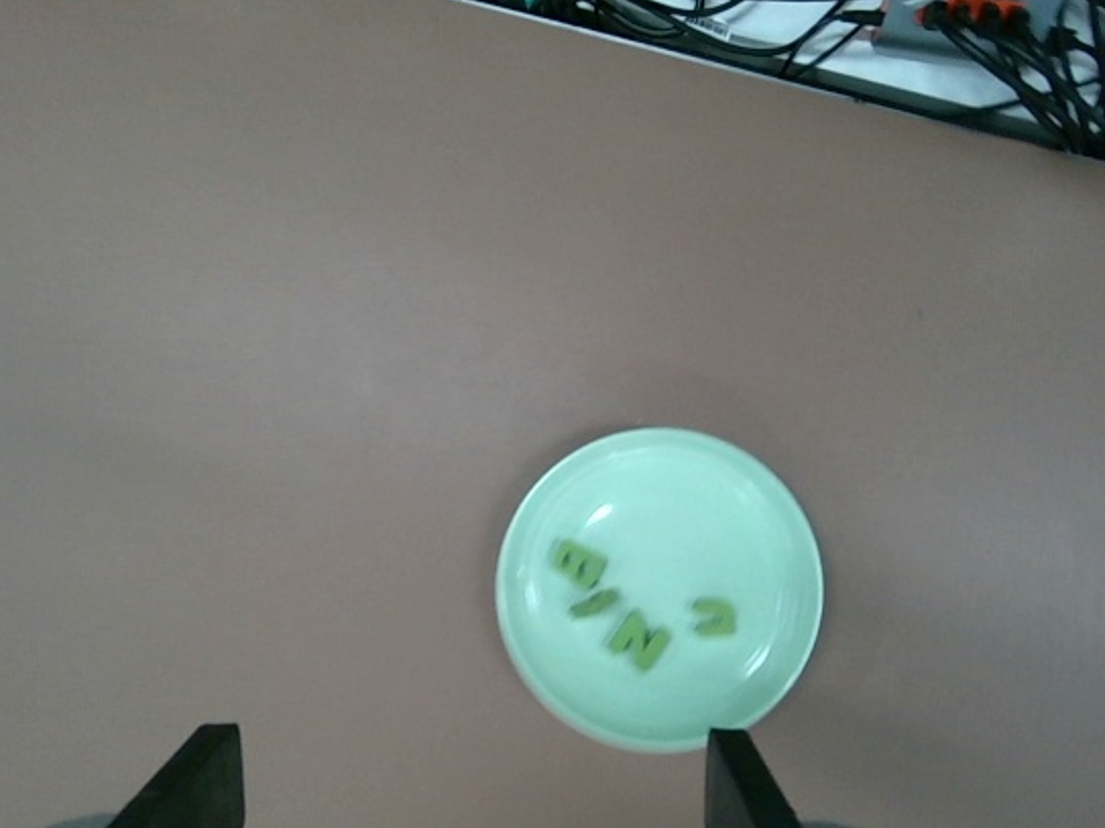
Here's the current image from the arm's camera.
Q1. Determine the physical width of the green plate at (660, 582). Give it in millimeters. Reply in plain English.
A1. The green plate at (660, 582): about 200 mm.

